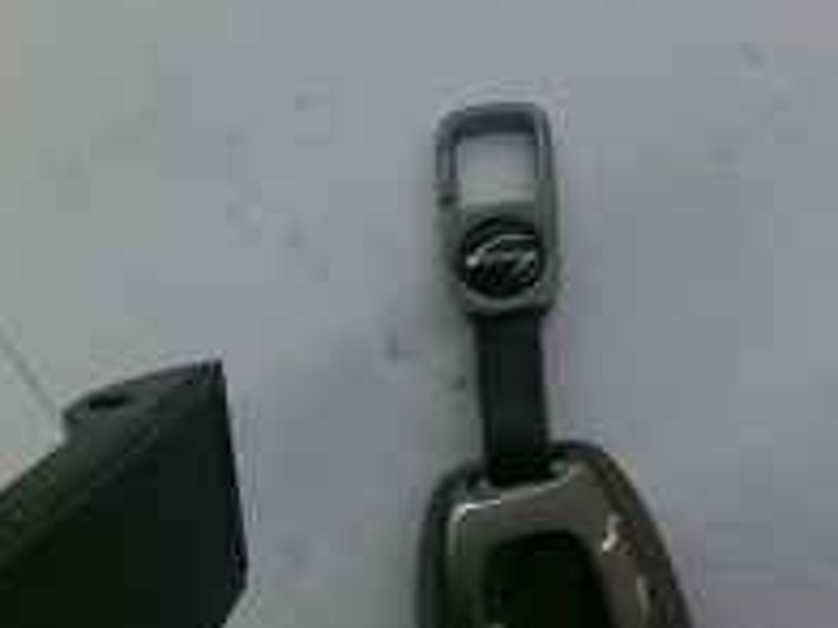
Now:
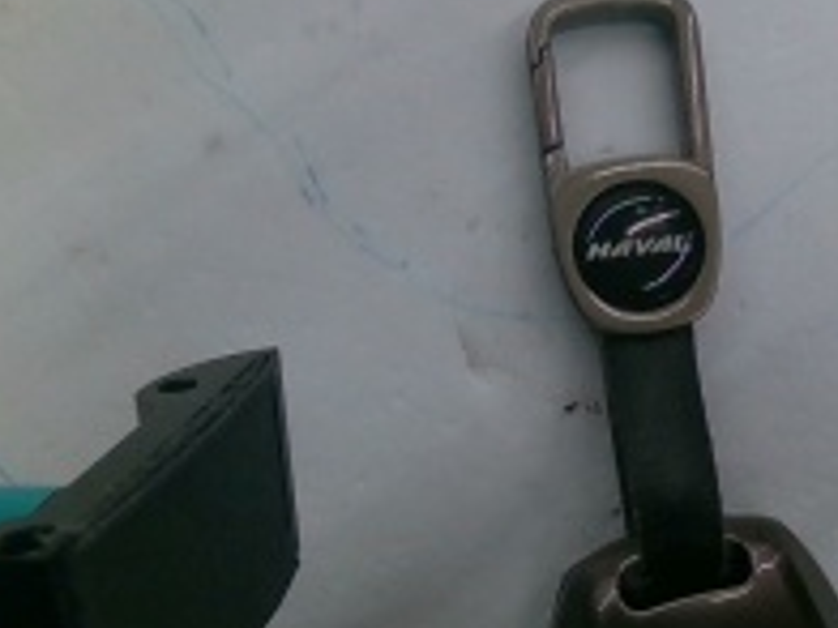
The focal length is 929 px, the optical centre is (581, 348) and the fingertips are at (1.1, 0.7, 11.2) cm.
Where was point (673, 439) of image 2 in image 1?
[516, 386]
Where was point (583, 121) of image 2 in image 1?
[473, 193]
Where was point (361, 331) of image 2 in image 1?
[315, 331]
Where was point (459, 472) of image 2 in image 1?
[375, 430]
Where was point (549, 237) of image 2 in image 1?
[444, 260]
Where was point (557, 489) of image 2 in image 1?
[446, 443]
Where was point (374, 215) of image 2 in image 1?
[332, 255]
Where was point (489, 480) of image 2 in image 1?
[397, 436]
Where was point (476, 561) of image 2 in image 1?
[383, 495]
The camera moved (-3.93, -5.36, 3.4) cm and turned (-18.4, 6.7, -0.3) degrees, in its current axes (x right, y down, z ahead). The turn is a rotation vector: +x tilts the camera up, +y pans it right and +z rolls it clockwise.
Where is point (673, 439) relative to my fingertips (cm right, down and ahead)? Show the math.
In image 1: (516, 386)
Lens distortion: small
With the camera's turn undone = (516, 386) rotated by (18.4, -6.7, 0.3) degrees = (400, 78)
Shift in y = 78 - 439 = -361 px
Pixels from centre = 78 - 348 = -270 px
Depth = (focal length * move down - pixels from centre * move ahead) / shift = (929 * (-5.36) - (-270) * 3.4) / (-361) = (-4979.44 - (-918)) / (-361) = -4061.44 / (-361) = 11.3 cm
Right of the camera = (x - centre x) * depth / focal length = (673 - 581) * 11.3 / 929 = 1.1 cm
Down from the camera = (y - centre y) * depth / focal length = (439 - 348) * 11.3 / 929 = 1.1 cm
Offset = (right, down, depth) - fingertips = (1.1, 1.1, 11.3) - (1.1, 0.7, 11.2) = (0.0, 0.4, 0.1) cm
Would closing now pinch that exact spot? yes
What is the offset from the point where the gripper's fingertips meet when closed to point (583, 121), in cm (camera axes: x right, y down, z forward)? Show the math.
In image 1: (473, 193)
Lens distortion: small
With the camera's turn undone = (473, 193) rotated by (18.4, -6.7, 0.3) degrees = (342, -152)
Shift in y = -152 - 121 = -273 px
Pixels from centre = -152 - 348 = -500 px
Depth = (focal length * move down - pixels from centre * move ahead) / shift = (929 * (-5.36) - (-500) * 3.4) / (-273) = (-4979.44 - (-1700)) / (-273) = -3279.44 / (-273) = 12.0 cm
Right of the camera = (x - centre x) * depth / focal length = (583 - 581) * 12.0 / 929 = 0.0 cm
Down from the camera = (y - centre y) * depth / focal length = (121 - 348) * 12.0 / 929 = -2.9 cm
Offset = (right, down, depth) - fingertips = (0.0, -2.9, 12.0) - (1.1, 0.7, 11.2) = (-1.1, -3.6, 0.8) cm
Would closing now pinch that exact spot? no
